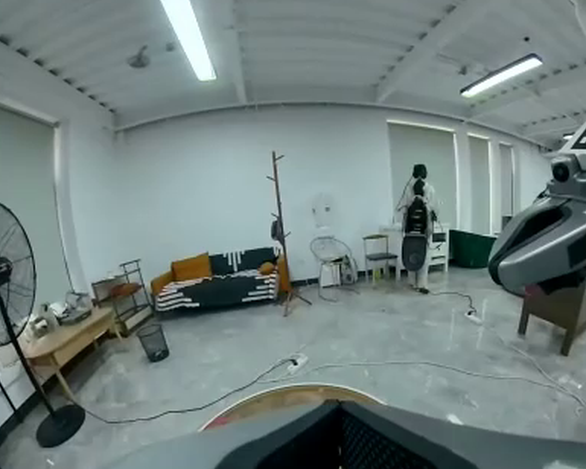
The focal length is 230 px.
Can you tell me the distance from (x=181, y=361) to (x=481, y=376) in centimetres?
221.4

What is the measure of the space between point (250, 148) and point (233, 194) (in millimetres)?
681

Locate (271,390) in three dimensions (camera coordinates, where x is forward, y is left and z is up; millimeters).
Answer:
(630, 85, -492)

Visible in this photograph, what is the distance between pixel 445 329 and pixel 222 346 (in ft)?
6.384

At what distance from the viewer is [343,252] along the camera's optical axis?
3.311 meters

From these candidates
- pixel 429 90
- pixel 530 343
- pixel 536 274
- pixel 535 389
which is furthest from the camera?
pixel 429 90

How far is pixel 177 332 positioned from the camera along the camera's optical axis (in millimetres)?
2274

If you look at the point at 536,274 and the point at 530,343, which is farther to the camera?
the point at 530,343

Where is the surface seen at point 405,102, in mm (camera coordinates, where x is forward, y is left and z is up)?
(3340, -1691, 2207)

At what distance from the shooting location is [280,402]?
589 millimetres

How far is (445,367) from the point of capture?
106.9 centimetres

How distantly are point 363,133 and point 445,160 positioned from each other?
5.546ft

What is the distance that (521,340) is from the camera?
42.94 inches

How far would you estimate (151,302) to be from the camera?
9.933ft

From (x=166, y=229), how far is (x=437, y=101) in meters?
4.709

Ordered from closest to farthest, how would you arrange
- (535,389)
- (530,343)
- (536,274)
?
1. (536,274)
2. (535,389)
3. (530,343)

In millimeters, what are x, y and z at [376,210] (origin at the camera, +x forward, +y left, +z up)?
(3508, -1293, 405)

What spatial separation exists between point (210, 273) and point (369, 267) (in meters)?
2.361

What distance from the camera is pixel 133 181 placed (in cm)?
314.6

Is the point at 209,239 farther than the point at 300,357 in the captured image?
Yes

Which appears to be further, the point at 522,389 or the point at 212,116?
the point at 212,116

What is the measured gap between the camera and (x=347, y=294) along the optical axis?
277.2 centimetres

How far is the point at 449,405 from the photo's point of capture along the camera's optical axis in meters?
0.768
